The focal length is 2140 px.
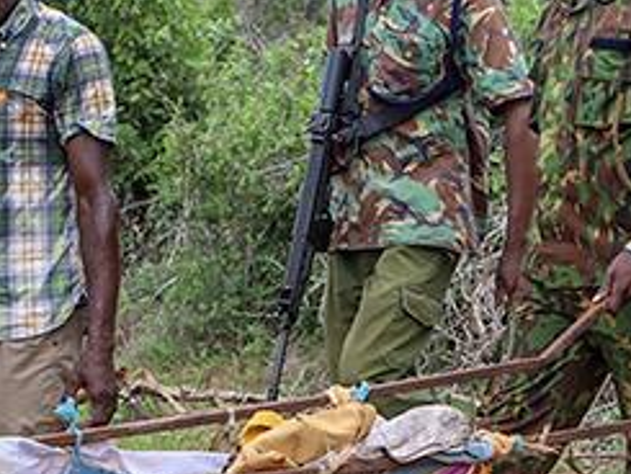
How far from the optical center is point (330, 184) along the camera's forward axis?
563cm

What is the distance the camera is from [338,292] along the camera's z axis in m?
5.61

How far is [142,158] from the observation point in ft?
32.9

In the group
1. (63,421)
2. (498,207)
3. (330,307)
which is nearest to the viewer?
(63,421)

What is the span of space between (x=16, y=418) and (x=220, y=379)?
4007mm

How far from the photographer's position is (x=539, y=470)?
476 cm

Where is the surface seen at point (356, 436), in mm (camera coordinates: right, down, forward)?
(81, 395, 4239)

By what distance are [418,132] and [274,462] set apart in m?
1.55

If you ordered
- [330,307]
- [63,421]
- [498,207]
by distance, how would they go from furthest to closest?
[498,207] > [330,307] > [63,421]

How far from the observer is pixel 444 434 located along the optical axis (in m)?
4.20

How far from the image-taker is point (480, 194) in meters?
6.08

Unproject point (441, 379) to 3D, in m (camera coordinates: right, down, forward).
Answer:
(0.27, 0.31, 4.69)

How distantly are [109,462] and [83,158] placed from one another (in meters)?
0.99

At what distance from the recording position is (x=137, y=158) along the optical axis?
10.0 m

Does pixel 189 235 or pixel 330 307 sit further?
pixel 189 235

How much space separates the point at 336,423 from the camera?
423 centimetres

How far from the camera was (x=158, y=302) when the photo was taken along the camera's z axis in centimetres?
980

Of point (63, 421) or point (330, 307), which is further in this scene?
point (330, 307)

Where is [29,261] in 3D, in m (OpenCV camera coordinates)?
(-0.69, 0.06, 5.18)

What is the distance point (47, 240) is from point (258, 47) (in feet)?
22.0

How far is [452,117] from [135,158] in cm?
467

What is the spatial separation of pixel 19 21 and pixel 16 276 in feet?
2.02

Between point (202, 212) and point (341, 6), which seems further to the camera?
point (202, 212)
